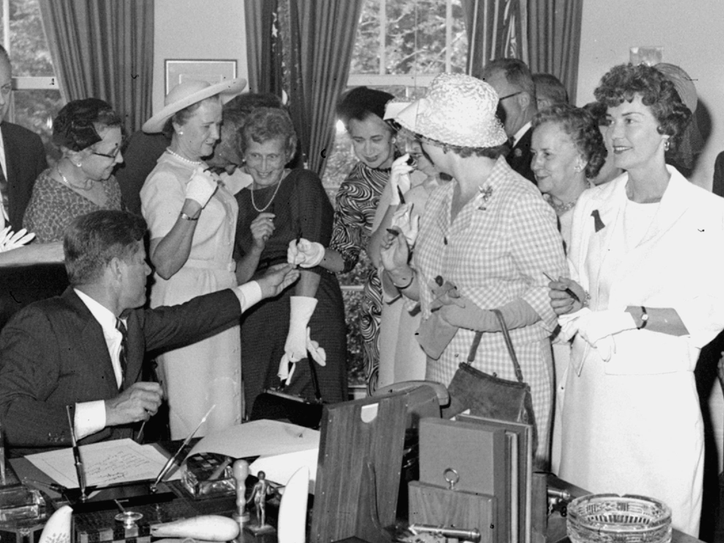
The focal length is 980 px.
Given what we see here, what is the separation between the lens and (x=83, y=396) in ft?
8.49

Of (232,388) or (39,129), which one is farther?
(39,129)

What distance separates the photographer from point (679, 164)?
9.87ft

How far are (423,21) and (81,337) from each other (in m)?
3.76

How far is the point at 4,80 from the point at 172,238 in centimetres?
105

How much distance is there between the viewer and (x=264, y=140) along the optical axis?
3.95m

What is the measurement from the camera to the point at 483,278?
116 inches

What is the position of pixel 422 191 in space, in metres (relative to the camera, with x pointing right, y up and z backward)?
(0.23, 0.30, -3.73)

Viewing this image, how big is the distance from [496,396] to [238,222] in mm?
2239

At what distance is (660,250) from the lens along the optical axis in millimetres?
2658

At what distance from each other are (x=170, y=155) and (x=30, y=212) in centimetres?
58

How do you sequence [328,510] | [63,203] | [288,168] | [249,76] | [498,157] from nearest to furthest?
1. [328,510]
2. [498,157]
3. [63,203]
4. [288,168]
5. [249,76]

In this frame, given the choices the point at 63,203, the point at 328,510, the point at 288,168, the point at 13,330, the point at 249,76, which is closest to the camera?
the point at 328,510

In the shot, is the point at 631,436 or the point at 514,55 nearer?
the point at 631,436

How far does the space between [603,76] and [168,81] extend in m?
3.43

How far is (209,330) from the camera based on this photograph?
125 inches

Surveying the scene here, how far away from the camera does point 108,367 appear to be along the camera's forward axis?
264 centimetres

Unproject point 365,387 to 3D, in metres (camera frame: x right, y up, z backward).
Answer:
(0.02, -0.66, -5.60)

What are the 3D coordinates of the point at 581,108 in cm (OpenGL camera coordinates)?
(77, 57, -344)

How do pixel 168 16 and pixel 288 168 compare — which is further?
pixel 168 16

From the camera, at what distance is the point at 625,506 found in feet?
5.89

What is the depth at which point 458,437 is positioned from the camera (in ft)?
5.54

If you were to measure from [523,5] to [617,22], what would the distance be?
0.54 meters
